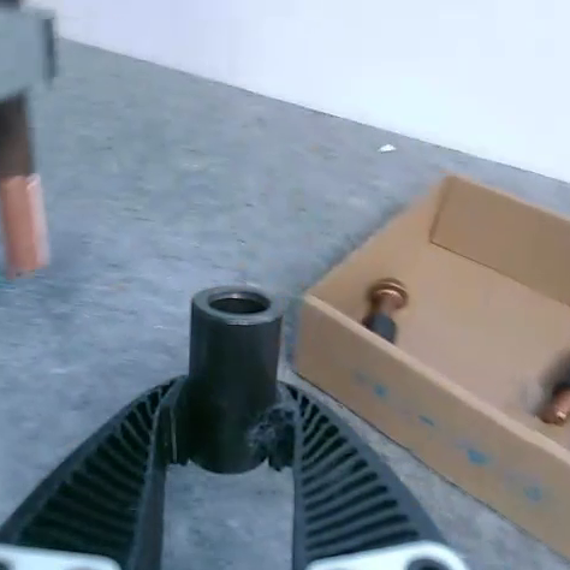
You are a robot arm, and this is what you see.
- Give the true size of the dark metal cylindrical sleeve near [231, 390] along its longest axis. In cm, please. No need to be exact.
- 4 centimetres.
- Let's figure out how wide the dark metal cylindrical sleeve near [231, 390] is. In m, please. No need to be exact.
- 0.02 metres.
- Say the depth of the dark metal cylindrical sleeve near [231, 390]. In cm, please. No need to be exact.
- 11 centimetres.
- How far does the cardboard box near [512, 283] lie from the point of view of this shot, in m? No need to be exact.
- 0.33 metres.
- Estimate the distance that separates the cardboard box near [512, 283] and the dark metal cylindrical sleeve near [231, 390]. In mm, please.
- 271 millimetres.
